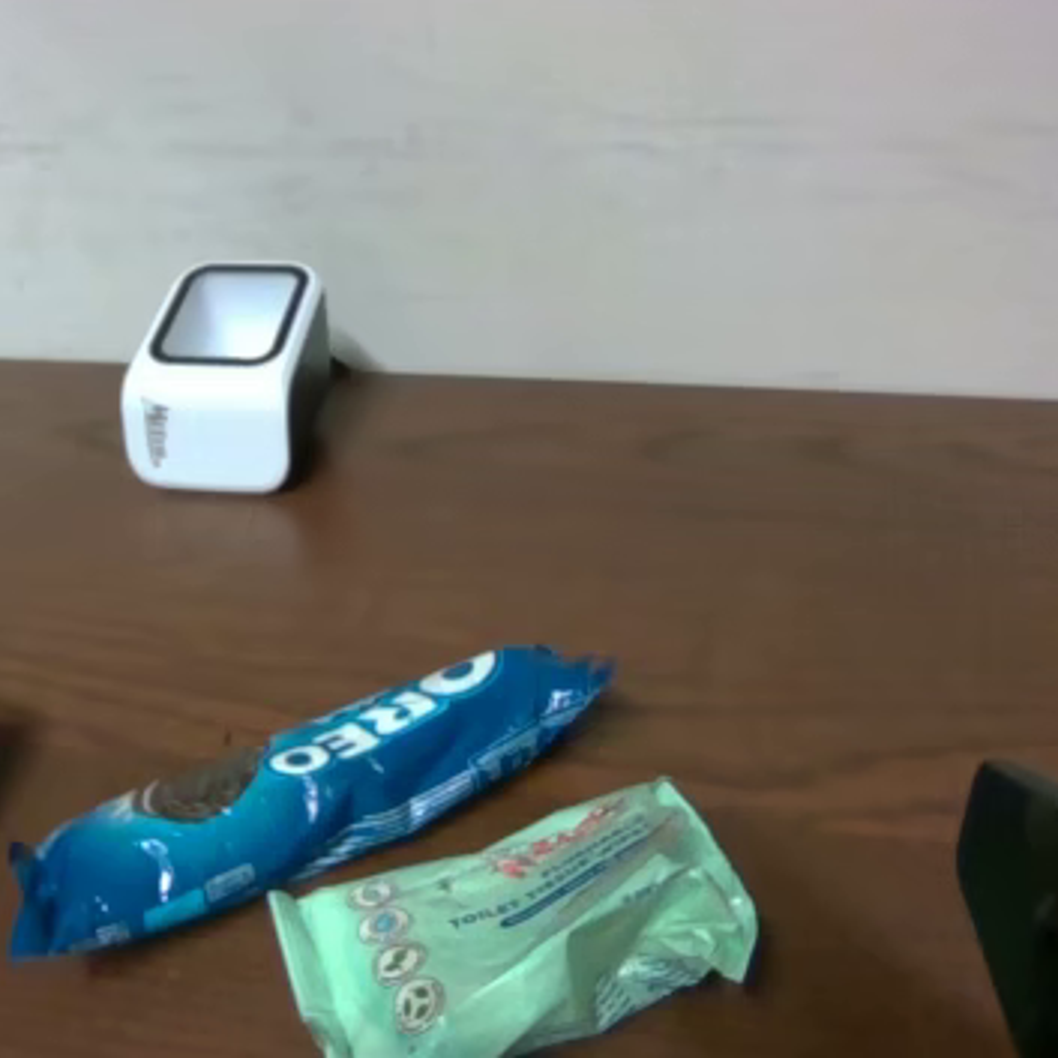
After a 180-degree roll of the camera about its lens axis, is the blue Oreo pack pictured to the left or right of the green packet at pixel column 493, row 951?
right
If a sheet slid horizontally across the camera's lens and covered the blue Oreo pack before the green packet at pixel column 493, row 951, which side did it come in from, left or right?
left
